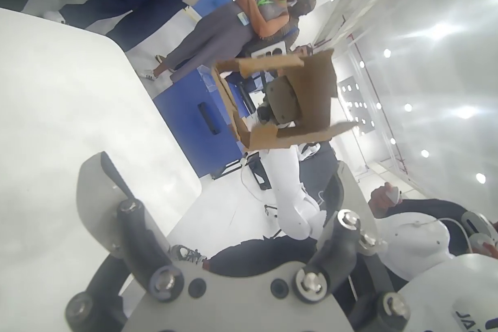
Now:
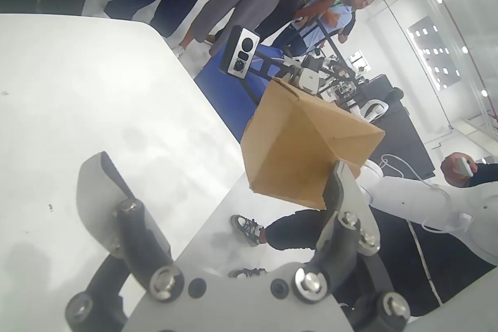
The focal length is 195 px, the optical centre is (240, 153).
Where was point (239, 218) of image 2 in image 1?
[181, 248]
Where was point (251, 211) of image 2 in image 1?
[194, 241]
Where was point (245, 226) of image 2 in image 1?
[187, 257]
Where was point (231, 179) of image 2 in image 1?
[184, 205]
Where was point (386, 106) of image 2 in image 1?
[318, 145]
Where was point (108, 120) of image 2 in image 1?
[58, 132]
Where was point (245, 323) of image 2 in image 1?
on the gripper
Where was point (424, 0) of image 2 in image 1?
[350, 63]
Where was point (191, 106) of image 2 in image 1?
[149, 128]
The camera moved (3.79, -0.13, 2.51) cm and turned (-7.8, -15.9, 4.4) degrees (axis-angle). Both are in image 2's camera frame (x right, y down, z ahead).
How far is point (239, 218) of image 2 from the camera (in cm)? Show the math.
In image 1: (181, 248)
Lens distortion: small
Without the rotation = (181, 248) rotated by (7.8, 15.9, -4.4) degrees = (244, 216)
Parallax in x = 244 − 239 = 5 px, too small to triangulate
Estimated depth ≈ 142.2 cm
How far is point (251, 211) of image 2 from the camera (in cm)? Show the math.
In image 1: (194, 241)
Lens distortion: small
Without the rotation = (194, 241) rotated by (7.8, 15.9, -4.4) degrees = (255, 210)
Parallax in x = 255 − 251 = 4 px, too small to triangulate
Estimated depth ≈ 161.1 cm
